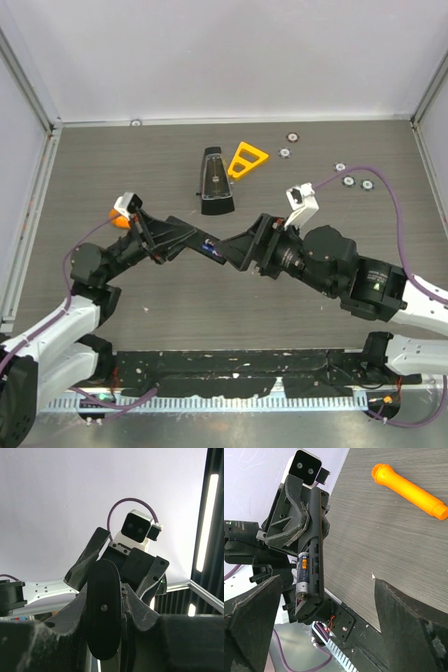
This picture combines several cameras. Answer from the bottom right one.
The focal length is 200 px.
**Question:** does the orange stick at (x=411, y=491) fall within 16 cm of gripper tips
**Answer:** No.

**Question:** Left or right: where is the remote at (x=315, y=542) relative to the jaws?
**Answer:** Left.

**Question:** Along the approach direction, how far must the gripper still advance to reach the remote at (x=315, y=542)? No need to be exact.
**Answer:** Approximately 4 cm.

